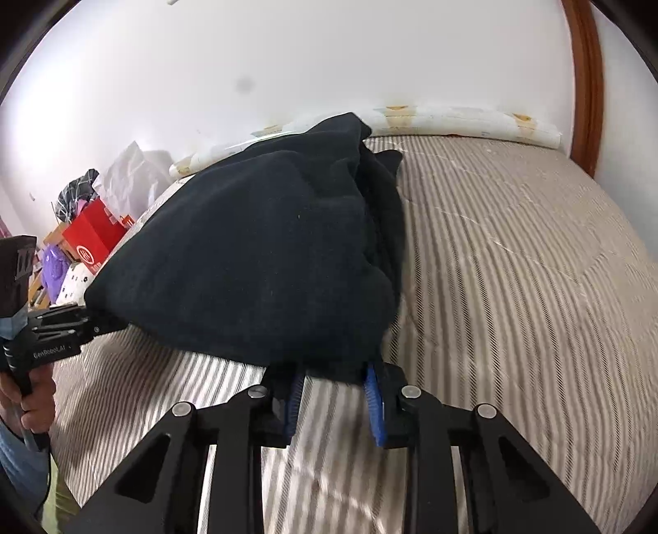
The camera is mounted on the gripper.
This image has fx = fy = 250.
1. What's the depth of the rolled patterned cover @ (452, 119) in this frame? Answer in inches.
About 13.3 inches.
